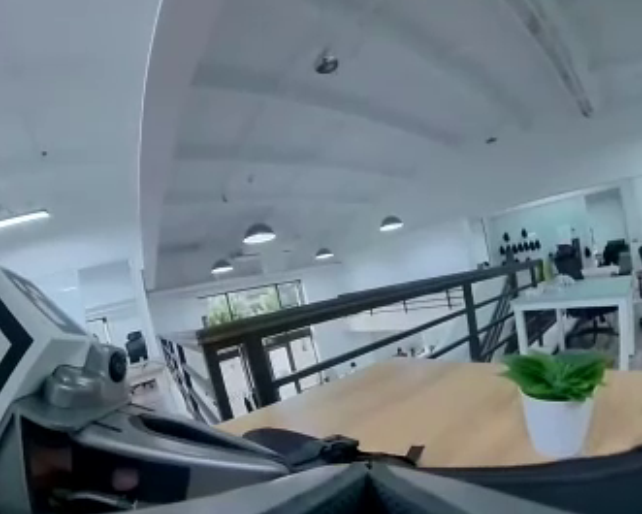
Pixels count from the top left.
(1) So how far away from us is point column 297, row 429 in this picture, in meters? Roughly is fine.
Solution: 0.6
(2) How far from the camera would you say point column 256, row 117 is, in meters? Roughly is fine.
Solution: 4.1
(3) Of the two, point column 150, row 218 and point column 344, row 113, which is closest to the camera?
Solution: point column 150, row 218
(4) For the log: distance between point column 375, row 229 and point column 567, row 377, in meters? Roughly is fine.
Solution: 6.4
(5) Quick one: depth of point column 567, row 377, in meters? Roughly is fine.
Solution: 0.3
